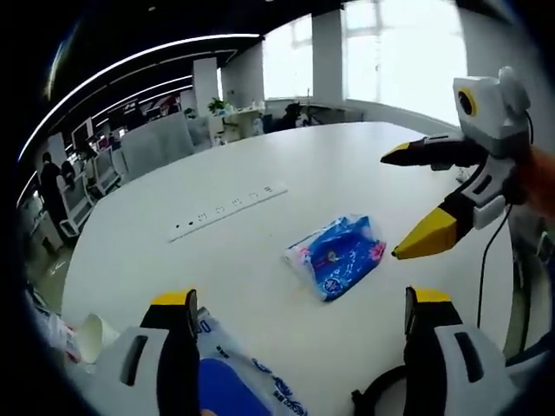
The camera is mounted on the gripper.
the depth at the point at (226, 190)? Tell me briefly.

I'd estimate 44.5 cm.

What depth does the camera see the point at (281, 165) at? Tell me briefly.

Looks like 55.7 cm.

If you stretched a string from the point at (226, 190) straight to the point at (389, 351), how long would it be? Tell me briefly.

Around 46.7 cm, point to point.

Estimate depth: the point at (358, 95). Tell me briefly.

It's roughly 208.9 cm from the lens.

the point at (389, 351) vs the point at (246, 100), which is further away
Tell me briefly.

I think the point at (246, 100).

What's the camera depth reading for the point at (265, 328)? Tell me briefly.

The point at (265, 328) sits about 18.4 cm away.

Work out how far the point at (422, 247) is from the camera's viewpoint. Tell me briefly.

Maybe 9.7 cm.

